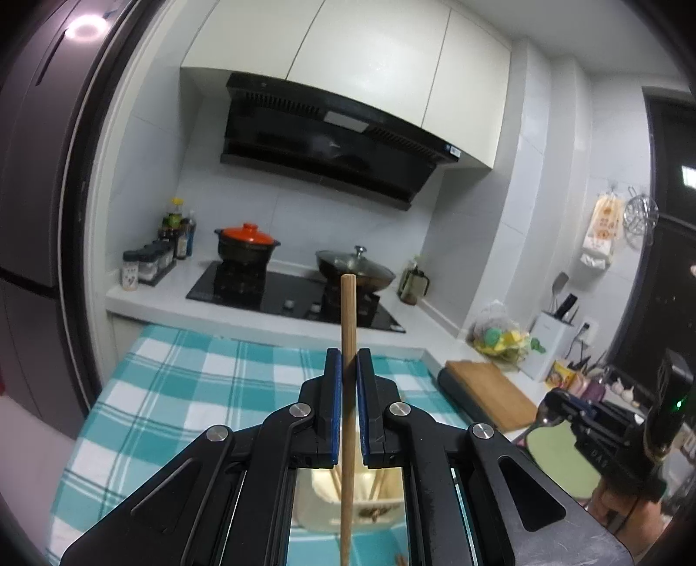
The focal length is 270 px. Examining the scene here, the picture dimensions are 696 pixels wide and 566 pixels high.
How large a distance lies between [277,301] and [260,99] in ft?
2.310

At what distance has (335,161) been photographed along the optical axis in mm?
988

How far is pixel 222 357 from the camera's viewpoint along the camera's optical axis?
58.9 cm

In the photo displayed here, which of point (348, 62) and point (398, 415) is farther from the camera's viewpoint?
point (348, 62)

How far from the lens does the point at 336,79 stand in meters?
0.670

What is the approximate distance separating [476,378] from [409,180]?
83.0 centimetres

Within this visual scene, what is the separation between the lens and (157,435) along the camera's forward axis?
32.0cm

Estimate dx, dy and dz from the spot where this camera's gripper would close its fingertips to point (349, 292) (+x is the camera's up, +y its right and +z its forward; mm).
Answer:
(32, 2, 12)

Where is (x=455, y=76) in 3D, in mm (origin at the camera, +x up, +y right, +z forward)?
(830, 431, 742)

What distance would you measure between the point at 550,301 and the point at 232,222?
1.403 metres

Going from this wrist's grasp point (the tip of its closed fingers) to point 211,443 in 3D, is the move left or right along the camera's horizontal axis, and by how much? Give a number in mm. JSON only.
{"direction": "left", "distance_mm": 36}

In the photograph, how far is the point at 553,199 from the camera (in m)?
0.792

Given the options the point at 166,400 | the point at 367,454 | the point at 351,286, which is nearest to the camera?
the point at 367,454

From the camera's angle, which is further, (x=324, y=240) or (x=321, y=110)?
(x=324, y=240)

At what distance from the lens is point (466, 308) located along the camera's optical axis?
99.3 centimetres

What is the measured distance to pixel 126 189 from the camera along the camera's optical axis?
0.530 m

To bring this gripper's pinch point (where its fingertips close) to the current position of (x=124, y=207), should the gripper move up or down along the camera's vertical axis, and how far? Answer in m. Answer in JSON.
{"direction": "up", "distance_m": 0.265}

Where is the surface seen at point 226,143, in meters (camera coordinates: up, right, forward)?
(0.567, -0.469, 0.871)

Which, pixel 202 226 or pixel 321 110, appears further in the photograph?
pixel 202 226

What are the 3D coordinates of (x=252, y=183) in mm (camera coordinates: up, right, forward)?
(455, -404, 1061)

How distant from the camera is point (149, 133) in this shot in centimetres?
54.5

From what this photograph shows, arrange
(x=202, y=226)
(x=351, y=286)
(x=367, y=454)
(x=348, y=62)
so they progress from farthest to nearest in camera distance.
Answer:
(x=202, y=226) > (x=348, y=62) > (x=351, y=286) > (x=367, y=454)

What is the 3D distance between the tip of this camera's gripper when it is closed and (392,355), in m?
0.732

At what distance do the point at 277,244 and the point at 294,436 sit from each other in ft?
3.003

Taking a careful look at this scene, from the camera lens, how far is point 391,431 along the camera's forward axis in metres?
0.073

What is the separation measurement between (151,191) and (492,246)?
125.4 cm

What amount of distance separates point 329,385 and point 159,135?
0.959m
